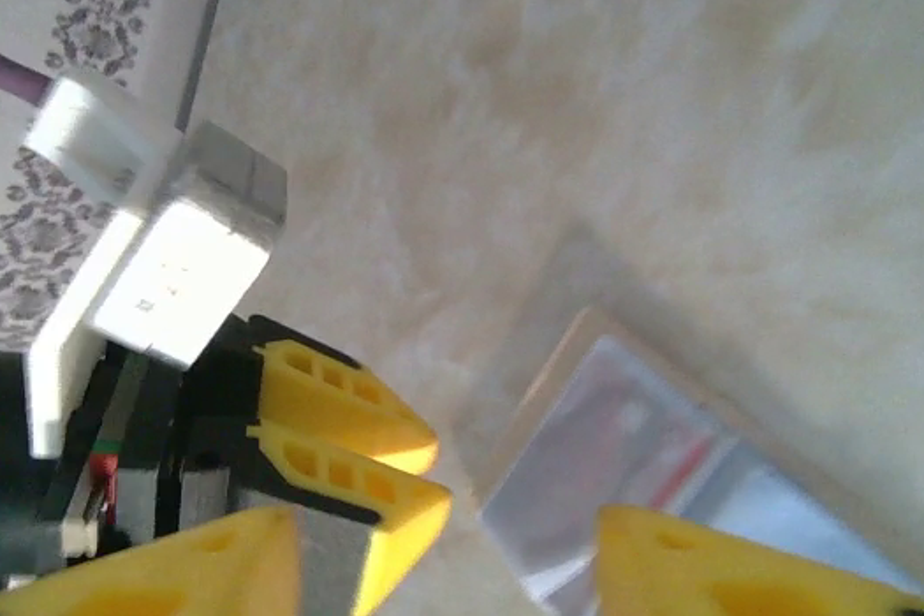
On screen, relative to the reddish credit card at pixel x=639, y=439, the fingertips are lower.
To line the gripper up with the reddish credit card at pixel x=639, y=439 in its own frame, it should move 7 cm right and 9 cm down.
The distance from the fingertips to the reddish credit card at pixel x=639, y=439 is 17 cm.
